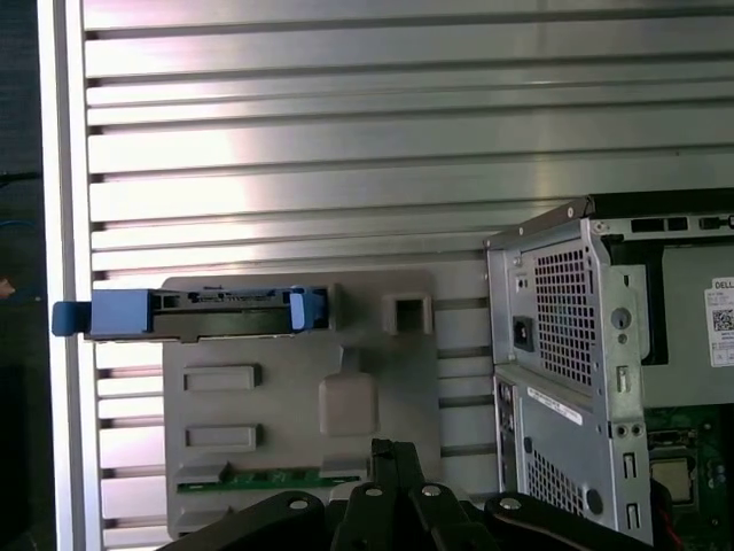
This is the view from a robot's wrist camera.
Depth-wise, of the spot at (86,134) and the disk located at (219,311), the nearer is the disk located at (219,311).
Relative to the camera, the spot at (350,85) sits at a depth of 37.4 centimeters.
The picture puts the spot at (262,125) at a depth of 37.1 centimeters.
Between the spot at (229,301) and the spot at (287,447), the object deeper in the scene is the spot at (287,447).
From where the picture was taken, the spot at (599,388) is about 20.4 centimeters away.
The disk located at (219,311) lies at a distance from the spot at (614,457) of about 18.9 centimeters.
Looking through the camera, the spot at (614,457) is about 19.7 centimeters away.
